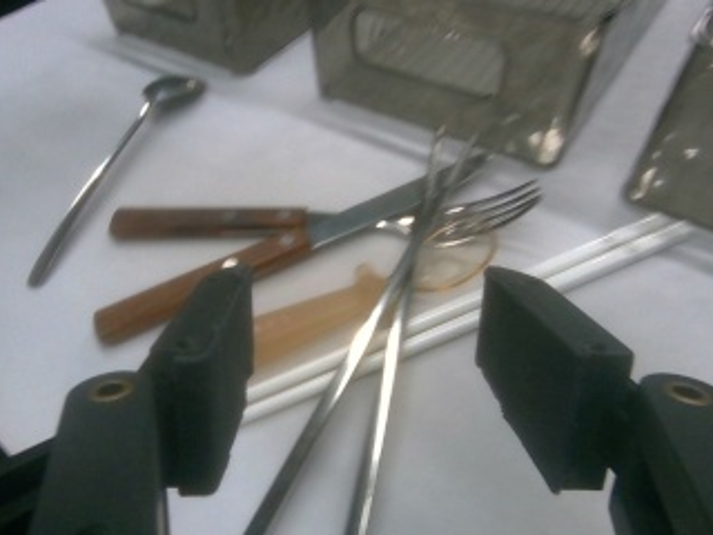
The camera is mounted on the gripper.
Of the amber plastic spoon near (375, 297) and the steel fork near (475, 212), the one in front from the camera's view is the amber plastic spoon.
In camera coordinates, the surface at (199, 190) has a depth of 0.257 metres.
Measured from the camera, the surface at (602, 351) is 0.071 metres away.
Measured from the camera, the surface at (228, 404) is 0.078 metres away.
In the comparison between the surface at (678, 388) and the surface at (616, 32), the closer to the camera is the surface at (678, 388).
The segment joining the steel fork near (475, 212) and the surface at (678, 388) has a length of 0.165 metres.
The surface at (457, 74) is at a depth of 0.239 metres.
